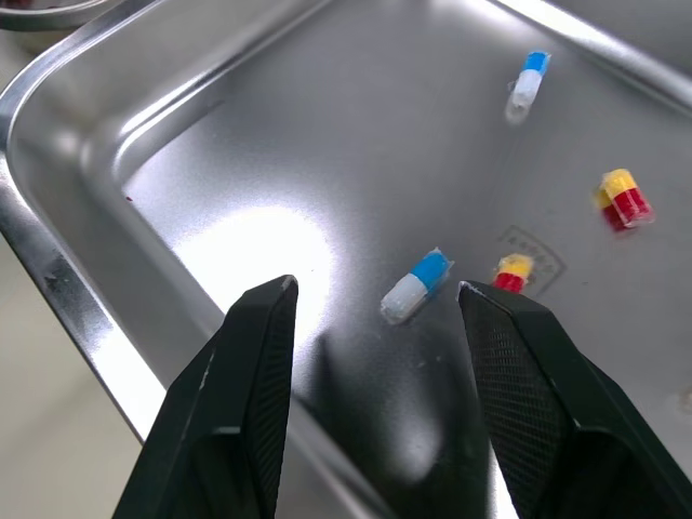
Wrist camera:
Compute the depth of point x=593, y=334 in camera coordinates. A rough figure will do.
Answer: around 5 in
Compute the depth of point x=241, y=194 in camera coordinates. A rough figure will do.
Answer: around 6 in
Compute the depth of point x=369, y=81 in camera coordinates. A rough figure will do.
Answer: around 6 in
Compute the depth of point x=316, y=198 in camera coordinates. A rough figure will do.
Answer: around 5 in
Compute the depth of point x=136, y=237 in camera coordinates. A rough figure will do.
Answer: around 5 in
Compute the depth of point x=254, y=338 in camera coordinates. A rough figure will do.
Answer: around 3 in
